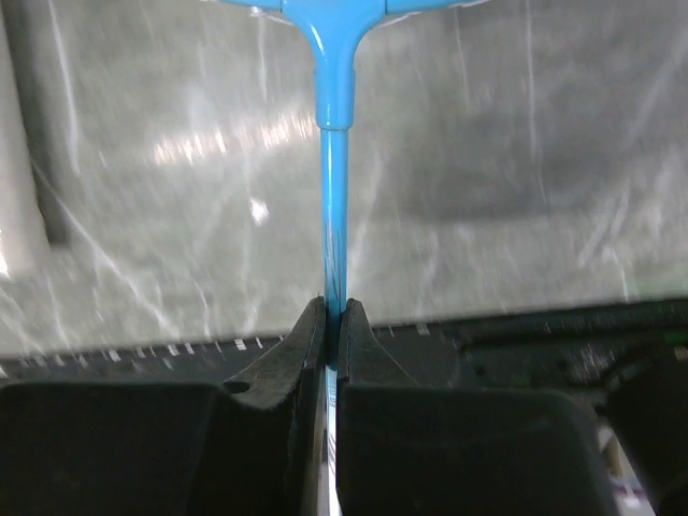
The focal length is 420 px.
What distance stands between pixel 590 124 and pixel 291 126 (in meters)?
0.113

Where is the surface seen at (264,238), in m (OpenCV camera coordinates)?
(-0.040, -0.008, 0.196)

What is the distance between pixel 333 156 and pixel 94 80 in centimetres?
12.0

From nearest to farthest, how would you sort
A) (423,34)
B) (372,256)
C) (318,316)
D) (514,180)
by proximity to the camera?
(318,316)
(423,34)
(514,180)
(372,256)

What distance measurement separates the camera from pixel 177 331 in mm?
234

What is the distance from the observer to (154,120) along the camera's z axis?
0.554 ft

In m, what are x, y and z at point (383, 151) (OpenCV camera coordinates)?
(0.012, -0.042, 0.168)

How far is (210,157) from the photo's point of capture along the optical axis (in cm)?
17.6

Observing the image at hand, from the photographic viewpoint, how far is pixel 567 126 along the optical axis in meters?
0.158

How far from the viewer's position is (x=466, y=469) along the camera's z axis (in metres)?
0.030

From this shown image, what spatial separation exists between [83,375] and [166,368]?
0.184ft

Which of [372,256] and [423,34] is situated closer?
[423,34]

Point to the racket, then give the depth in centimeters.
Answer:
[334, 161], 10.4 centimeters

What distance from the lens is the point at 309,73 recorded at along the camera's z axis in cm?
15.5

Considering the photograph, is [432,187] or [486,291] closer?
[432,187]

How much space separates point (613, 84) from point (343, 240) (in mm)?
115

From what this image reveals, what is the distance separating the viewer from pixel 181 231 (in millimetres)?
197

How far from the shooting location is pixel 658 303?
0.198 meters
